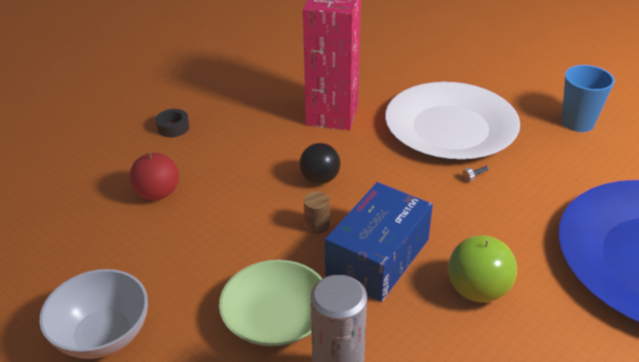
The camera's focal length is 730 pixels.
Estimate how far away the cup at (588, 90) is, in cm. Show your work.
Physical size ≈ 9.8 cm
Endpoints: (585, 131), (590, 66)
Size in pixels = sqrt((590 - 585)^2 + (131 - 66)^2) = 65 px
Distance = focal length * physical size / size in pixels = 730 * 9.8 / 65 = 110.1 cm
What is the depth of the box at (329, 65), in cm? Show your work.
Physical size ≈ 8.3 cm
Endpoints: (304, 65), (359, 65)
Size in pixels = 359 - 304 = 55 px
Distance = focal length * physical size / size in pixels = 730 * 8.3 / 55 = 110.2 cm
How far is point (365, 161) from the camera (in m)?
1.05
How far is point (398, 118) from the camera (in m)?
1.11
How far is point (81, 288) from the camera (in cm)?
83.2
